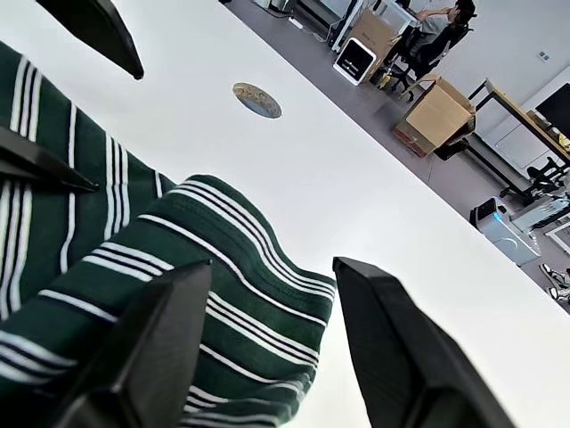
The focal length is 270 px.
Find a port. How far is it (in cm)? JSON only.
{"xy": [256, 99], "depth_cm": 28.2}
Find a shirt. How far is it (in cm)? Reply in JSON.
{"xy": [223, 251], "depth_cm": 12.0}
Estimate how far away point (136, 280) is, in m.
0.096
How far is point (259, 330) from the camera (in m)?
0.125
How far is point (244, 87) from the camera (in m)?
0.283
